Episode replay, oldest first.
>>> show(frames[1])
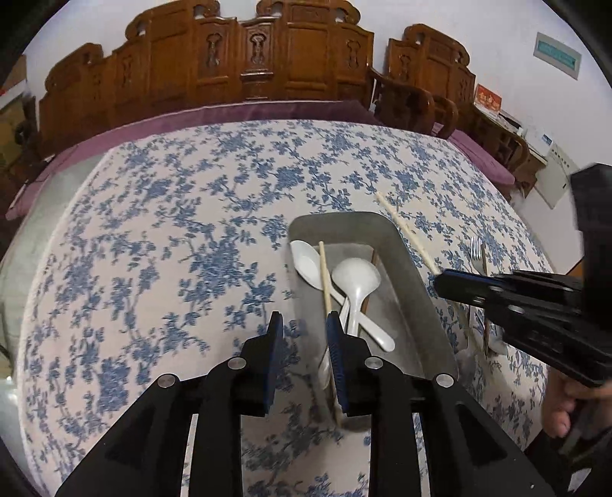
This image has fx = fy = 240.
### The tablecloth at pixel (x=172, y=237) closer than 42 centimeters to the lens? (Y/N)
Y

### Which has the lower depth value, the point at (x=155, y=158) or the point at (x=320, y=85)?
Looks like the point at (x=155, y=158).

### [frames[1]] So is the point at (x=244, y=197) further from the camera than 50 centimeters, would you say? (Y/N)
N

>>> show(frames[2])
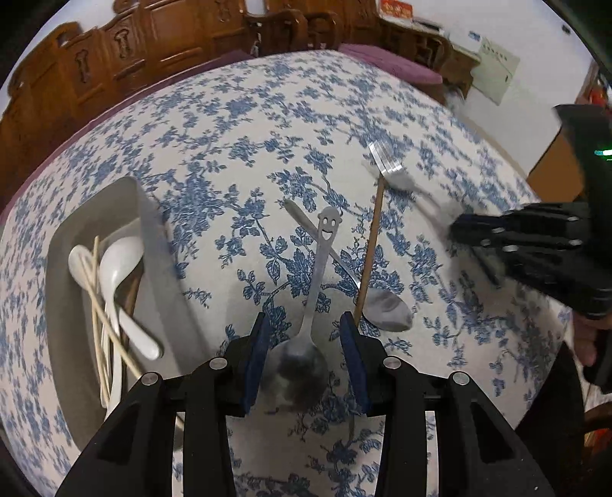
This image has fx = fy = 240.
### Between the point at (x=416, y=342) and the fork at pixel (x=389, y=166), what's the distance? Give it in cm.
It comes to 18.2 centimeters.

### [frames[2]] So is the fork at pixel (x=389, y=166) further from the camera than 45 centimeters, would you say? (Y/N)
N

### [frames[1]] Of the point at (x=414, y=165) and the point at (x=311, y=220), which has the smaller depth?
The point at (x=311, y=220), by the look of it.

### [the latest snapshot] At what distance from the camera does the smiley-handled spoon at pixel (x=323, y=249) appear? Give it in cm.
Roughly 18.5 centimeters from the viewpoint.

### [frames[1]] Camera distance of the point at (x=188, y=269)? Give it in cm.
Roughly 25.3 centimeters.

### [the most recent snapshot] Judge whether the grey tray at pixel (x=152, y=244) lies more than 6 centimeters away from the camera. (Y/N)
Y

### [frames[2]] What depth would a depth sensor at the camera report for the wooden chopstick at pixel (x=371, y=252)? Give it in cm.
Roughly 18.5 centimeters from the viewpoint.

